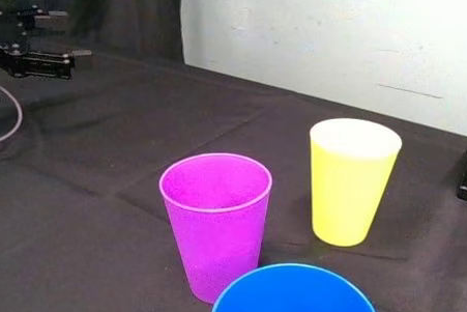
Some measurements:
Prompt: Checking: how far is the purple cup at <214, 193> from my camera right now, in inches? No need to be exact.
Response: 11in.

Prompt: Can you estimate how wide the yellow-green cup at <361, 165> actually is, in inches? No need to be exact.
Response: 2in.

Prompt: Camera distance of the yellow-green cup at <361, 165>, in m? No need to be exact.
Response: 0.26m.

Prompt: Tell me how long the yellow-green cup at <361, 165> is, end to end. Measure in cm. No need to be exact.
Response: 9cm.

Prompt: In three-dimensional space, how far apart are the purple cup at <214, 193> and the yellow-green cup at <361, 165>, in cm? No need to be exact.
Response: 10cm.

